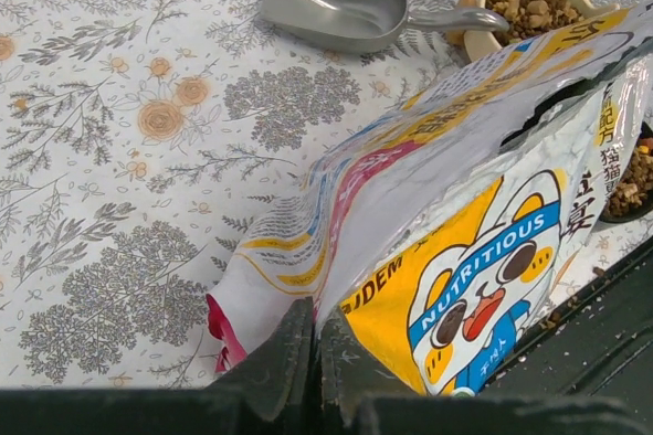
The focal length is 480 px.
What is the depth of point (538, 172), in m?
0.204
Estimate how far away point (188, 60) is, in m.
0.450
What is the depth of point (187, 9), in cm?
46.6
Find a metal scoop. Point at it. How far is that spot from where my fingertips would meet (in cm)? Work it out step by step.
Where the fingertips would meet: at (314, 311), depth ≈ 14.9 cm
Metal scoop: at (347, 14), depth ≈ 48.4 cm
Ahead = object depth − fingertip depth = 48.4 − 14.9 = 33.5 cm
Right of the fingertips ≈ 2.9 cm
Down from the fingertips ≈ -26.1 cm
Total distance = √(ahead² + right² + down²) = √(33.5² + 2.9² + (-26.1)²) = 42.6 cm
